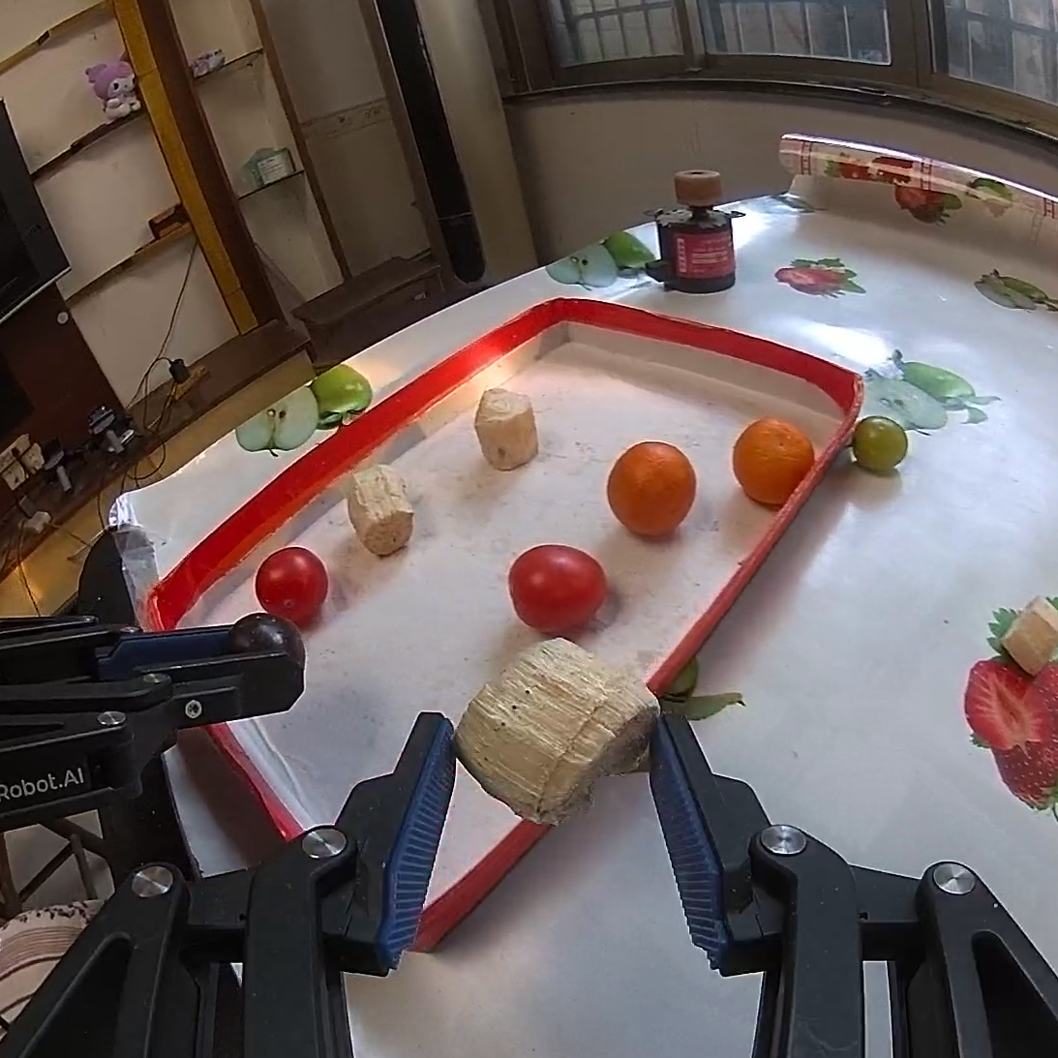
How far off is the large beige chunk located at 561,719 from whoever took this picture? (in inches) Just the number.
4.2
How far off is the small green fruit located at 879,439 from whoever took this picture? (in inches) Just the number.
9.2
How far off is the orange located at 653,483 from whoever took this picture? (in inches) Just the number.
8.6
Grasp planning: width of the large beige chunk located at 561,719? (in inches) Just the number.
1.4
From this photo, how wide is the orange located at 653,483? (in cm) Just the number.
3.4
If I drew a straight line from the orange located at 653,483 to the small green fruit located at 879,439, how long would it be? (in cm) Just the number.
11.4
